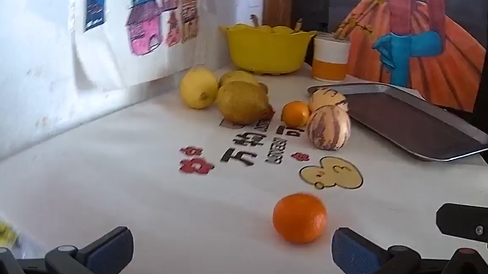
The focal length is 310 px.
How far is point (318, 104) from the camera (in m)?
0.363
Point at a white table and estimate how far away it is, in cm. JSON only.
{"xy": [129, 183], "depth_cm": 22.7}
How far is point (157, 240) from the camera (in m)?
0.181
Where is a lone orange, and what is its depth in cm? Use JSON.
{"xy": [299, 218], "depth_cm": 17.6}
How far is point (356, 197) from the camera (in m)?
0.240
